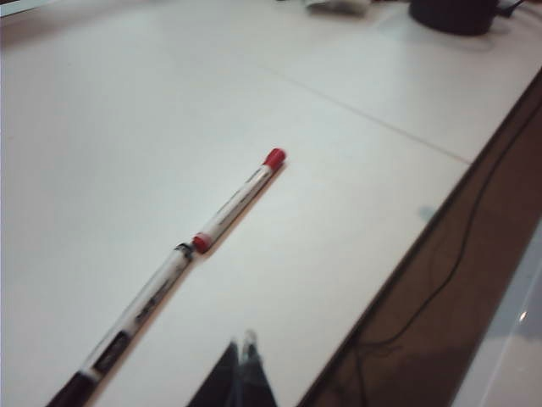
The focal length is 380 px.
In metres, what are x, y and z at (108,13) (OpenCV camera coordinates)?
(-0.293, -0.329, 0.667)

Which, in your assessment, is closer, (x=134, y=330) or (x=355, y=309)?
(x=134, y=330)

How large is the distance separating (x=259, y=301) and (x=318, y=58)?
0.425 metres

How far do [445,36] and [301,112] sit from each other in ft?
1.168

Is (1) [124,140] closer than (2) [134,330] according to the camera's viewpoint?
No

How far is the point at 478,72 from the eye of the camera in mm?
580

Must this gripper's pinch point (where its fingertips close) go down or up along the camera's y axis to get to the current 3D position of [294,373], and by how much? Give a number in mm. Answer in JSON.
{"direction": "down", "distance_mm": 76}

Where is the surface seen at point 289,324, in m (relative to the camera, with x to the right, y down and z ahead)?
(0.008, 0.089, 0.285)

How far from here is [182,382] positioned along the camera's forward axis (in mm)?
253

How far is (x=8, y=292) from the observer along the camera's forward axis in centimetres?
29.3

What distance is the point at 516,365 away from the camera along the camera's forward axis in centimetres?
27.4

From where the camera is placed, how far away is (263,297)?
301 mm

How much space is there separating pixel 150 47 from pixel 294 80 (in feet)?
0.761

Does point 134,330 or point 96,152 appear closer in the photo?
point 134,330

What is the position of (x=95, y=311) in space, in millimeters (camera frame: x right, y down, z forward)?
(-135, 79, 286)

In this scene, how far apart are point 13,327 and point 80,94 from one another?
321 mm

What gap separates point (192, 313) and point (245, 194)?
11.9 cm

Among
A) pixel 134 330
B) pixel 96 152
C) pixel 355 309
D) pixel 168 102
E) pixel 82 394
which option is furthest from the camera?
pixel 168 102

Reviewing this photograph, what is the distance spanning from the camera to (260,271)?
317 mm

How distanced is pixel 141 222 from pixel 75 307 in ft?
0.294

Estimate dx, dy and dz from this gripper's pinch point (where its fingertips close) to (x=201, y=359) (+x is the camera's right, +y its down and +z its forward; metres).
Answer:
(-0.043, 0.068, 0.169)

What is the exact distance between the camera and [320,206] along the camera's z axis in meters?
0.373

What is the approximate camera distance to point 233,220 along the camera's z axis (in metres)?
0.353

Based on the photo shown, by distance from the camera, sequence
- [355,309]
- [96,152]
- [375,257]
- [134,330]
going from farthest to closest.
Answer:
[96,152] → [375,257] → [355,309] → [134,330]

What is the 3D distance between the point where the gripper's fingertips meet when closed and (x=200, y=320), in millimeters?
201

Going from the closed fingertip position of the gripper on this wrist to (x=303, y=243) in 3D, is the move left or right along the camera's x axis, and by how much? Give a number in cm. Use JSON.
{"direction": "right", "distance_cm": 3.2}

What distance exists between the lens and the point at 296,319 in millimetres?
289
